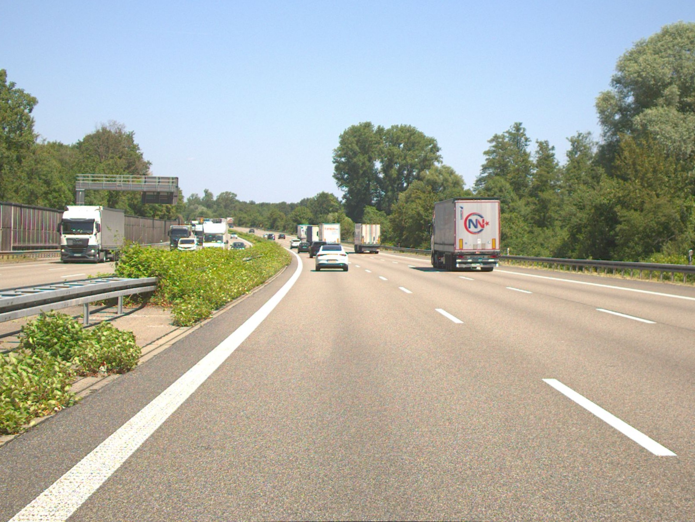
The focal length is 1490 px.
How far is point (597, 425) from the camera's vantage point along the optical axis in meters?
12.6

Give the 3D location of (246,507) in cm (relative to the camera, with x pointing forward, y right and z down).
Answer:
(865, -58, 142)

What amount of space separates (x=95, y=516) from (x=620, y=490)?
327cm

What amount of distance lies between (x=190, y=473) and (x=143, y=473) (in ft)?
1.03

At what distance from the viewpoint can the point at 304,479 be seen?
9.65m

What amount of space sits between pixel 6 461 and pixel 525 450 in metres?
3.77

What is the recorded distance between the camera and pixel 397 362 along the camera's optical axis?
1912cm

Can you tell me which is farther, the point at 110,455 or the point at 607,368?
the point at 607,368

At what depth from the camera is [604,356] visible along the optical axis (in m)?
20.1

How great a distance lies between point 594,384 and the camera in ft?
53.2

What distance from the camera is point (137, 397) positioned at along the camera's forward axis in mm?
14622

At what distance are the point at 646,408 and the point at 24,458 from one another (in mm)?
6118

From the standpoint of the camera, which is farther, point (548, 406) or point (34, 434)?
point (548, 406)

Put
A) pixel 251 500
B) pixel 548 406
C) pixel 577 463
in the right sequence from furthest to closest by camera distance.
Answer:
1. pixel 548 406
2. pixel 577 463
3. pixel 251 500

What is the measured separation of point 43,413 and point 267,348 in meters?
9.51

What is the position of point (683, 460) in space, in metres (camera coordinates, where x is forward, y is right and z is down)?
(10.63, 2.41, 1.41)

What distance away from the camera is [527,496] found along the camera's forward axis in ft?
29.5

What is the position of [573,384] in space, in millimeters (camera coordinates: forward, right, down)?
(16285, 2477, 1339)

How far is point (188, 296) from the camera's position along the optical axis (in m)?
33.8

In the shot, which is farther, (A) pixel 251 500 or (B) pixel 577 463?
(B) pixel 577 463

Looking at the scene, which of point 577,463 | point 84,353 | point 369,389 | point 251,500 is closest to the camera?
point 251,500

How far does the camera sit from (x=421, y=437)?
11.7 meters

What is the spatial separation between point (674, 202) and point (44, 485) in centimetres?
7275
